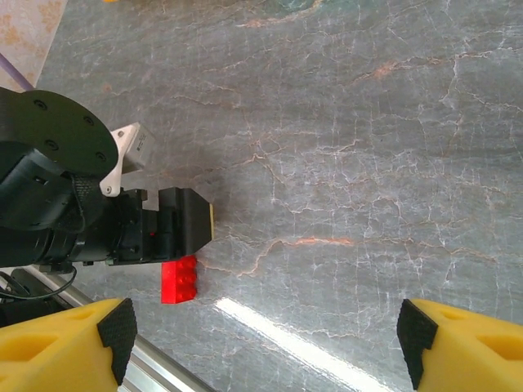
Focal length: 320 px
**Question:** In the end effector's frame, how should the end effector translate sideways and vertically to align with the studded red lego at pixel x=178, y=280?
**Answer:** Move 9.0cm to the left and 15.3cm down.

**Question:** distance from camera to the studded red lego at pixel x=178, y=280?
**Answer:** Roughly 33.0cm from the viewpoint.

